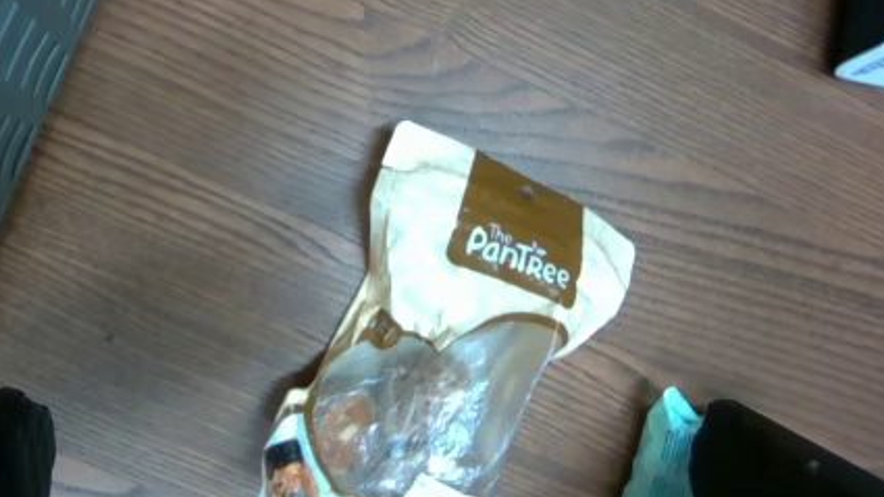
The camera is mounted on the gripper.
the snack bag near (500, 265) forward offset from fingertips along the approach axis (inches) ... 8.3
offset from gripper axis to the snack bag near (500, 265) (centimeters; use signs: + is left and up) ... -6.6, -10.6
